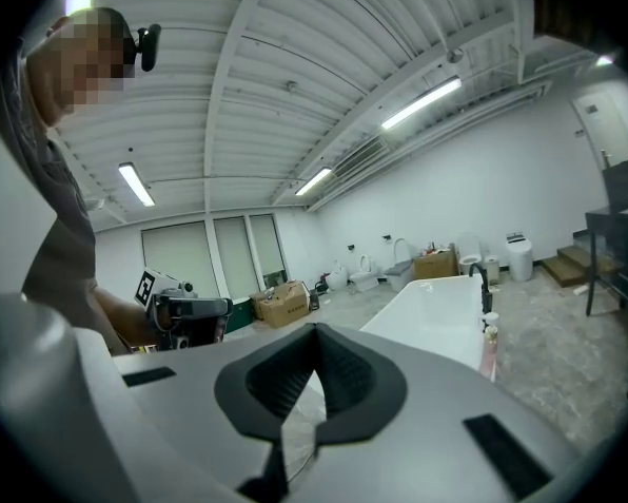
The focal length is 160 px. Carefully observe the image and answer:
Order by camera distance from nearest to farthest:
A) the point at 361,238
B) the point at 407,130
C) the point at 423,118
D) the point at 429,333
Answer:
the point at 429,333
the point at 423,118
the point at 407,130
the point at 361,238

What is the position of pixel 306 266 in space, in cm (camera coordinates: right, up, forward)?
(-23.4, -44.1, 468.7)

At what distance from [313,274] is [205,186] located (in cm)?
357.2

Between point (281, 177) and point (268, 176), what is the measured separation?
0.308 m

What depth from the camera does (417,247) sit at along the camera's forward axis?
2944 mm

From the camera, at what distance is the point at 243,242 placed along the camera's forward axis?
12.885 feet

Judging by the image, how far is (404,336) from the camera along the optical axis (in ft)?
3.713

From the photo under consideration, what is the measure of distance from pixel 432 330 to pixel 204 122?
335.4cm

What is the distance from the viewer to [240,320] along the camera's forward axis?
2809 millimetres

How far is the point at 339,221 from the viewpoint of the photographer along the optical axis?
457.2 centimetres

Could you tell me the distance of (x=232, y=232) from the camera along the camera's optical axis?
3797mm

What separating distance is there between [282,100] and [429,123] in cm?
271.9

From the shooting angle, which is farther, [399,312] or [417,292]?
[417,292]

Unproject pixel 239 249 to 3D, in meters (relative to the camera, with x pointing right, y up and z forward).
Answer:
(-1.897, 0.046, 3.837)

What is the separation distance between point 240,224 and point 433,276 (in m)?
4.373

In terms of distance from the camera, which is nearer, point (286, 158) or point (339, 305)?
point (286, 158)

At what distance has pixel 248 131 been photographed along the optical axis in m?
1.721

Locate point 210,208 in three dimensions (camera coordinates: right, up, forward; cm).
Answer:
(-242.1, 99.2, 323.9)

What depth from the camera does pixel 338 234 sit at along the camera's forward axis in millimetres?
4693

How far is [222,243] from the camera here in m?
3.618

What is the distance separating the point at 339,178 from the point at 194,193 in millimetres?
3215

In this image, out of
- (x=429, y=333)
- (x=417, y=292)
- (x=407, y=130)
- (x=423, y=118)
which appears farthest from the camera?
(x=407, y=130)

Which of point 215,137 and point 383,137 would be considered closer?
point 215,137
